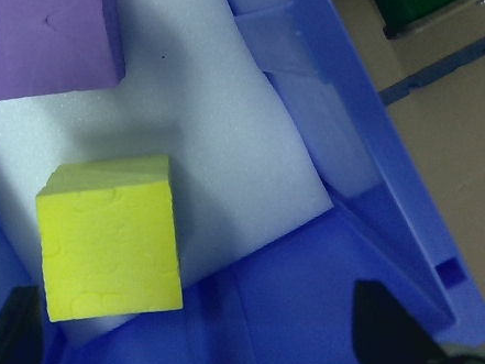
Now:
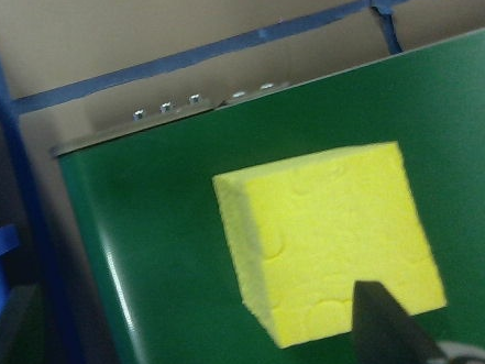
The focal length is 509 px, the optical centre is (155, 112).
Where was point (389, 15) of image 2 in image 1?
out of view
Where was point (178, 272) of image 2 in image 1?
out of view
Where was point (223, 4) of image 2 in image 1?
out of view
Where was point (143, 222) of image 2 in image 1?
out of view
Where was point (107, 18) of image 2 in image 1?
out of view
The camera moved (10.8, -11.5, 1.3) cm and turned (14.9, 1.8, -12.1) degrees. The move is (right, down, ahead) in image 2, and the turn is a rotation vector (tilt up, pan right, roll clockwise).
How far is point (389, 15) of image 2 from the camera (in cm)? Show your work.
Match in image 1: out of view, so can't triangulate
Estimated depth: about 31.6 cm
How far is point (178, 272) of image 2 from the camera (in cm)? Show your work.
Match in image 1: out of view, so can't triangulate
Estimated depth: about 22.9 cm
